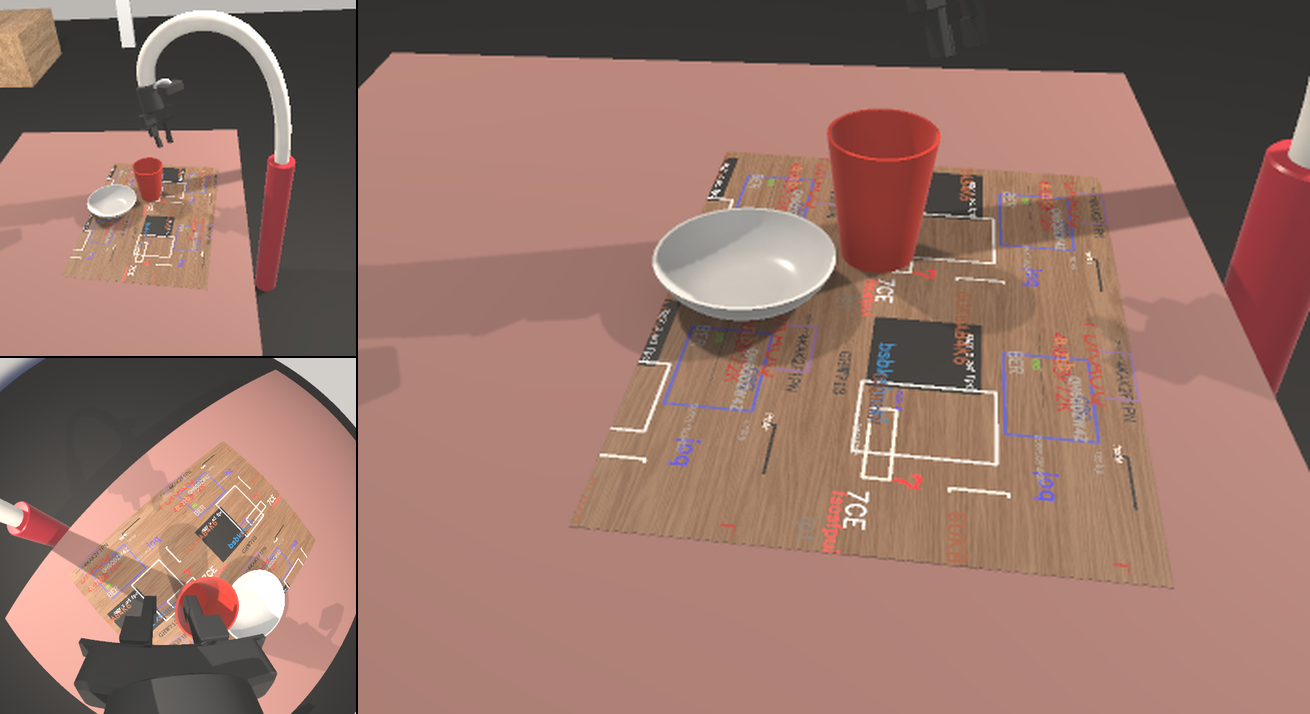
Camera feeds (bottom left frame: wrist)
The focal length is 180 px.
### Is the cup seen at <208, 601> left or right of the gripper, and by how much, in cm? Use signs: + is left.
-8.3

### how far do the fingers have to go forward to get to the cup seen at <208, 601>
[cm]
14.2

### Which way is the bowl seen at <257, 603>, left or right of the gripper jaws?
right

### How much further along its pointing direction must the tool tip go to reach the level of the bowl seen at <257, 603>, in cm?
14.2

